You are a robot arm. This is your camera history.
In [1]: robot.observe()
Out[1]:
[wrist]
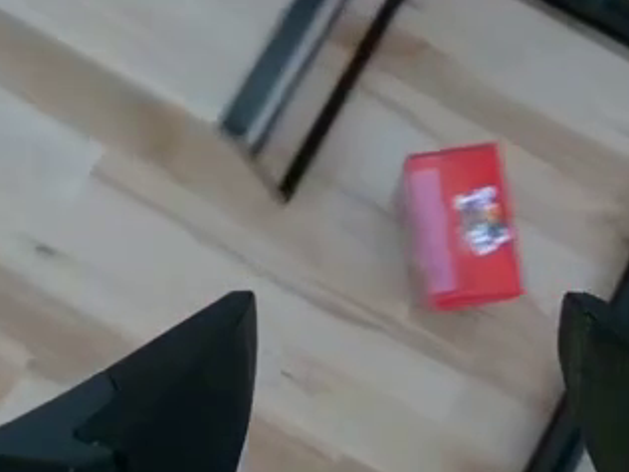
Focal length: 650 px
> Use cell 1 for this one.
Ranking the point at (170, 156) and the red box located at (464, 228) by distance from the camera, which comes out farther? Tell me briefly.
The point at (170, 156) is the farther one.
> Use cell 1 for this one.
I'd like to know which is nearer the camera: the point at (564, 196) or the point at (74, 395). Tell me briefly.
Should be the point at (74, 395).
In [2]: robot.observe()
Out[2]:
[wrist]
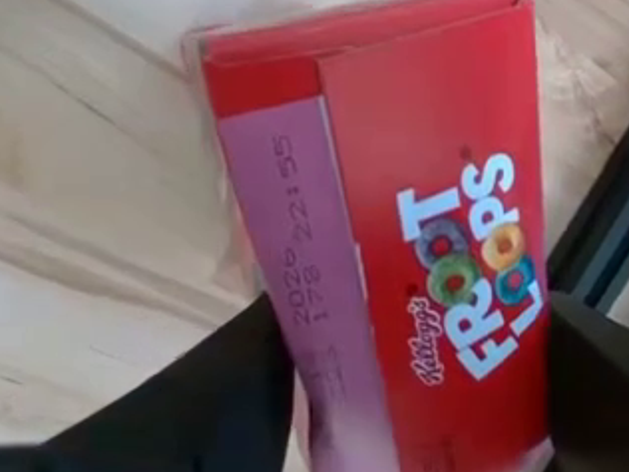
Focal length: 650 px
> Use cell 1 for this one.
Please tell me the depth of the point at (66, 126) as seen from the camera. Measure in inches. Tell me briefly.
It's roughly 16.4 inches from the lens.
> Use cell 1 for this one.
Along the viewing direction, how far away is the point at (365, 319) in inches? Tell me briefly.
It's about 15.8 inches away.
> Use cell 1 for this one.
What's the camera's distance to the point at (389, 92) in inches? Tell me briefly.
I'd say 16.2 inches.
